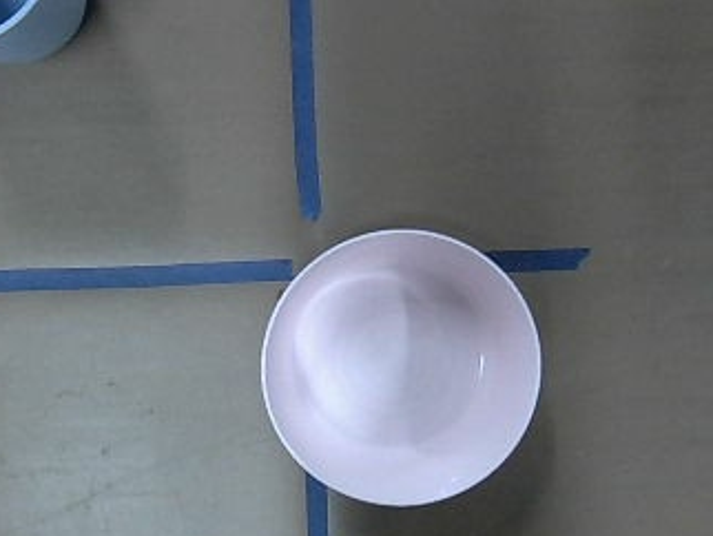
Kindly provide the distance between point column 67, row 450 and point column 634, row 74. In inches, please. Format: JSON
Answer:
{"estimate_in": 12.4}
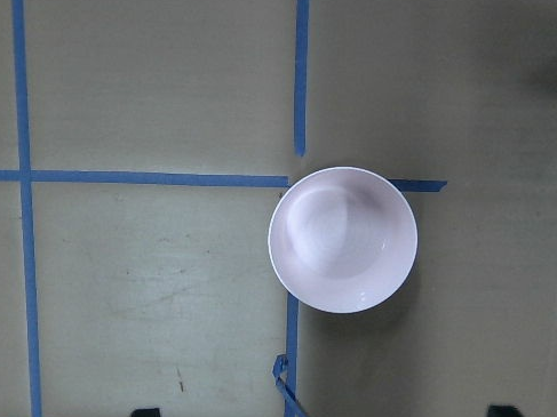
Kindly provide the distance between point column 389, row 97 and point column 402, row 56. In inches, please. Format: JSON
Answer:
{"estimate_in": 1.4}
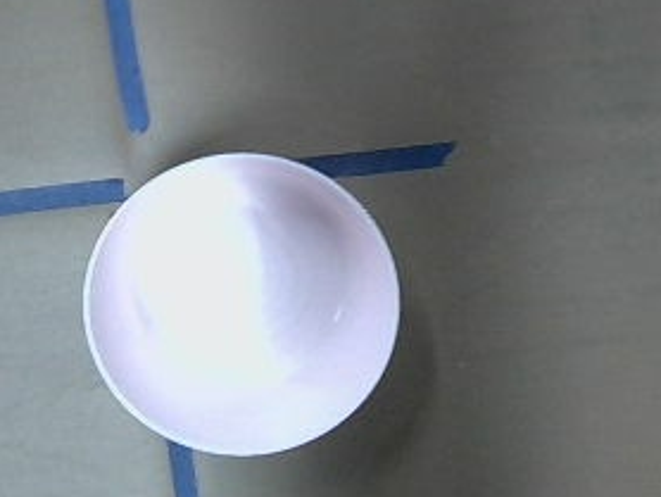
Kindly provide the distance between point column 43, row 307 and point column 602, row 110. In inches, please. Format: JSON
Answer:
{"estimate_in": 9.7}
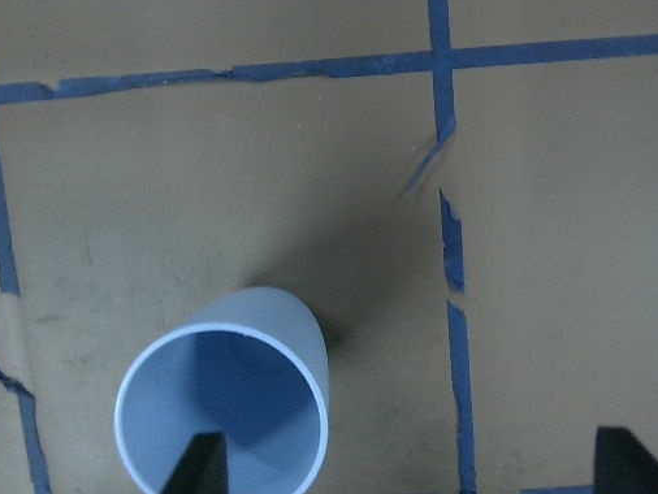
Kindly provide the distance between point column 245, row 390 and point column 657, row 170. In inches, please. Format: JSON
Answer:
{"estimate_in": 9.4}
